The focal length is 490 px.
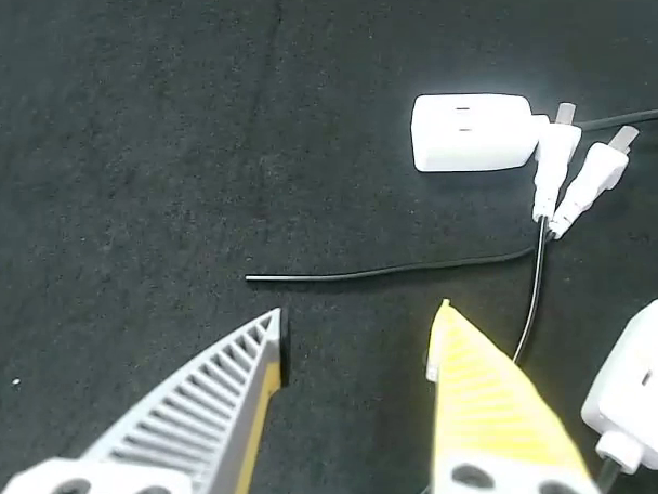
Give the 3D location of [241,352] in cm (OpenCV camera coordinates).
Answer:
(-1.9, 2.3, 10.6)

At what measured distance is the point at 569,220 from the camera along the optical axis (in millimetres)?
200

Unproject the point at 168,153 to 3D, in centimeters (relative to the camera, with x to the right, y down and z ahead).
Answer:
(-7.7, -4.5, 23.2)

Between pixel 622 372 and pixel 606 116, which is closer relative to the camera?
pixel 622 372

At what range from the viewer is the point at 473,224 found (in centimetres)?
20.9

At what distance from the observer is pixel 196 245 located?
21.0 centimetres

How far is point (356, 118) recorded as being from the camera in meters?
0.236

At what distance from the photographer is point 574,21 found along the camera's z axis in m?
0.257

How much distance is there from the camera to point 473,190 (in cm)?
21.6

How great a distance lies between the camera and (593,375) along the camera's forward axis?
18.1 cm

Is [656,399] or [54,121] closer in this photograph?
[656,399]

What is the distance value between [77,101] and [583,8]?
0.878 ft

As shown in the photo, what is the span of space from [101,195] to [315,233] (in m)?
0.102

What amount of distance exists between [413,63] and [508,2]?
0.066m

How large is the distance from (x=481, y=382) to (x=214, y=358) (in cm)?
5.5

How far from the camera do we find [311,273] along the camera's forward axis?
20.2cm

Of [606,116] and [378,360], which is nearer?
[378,360]
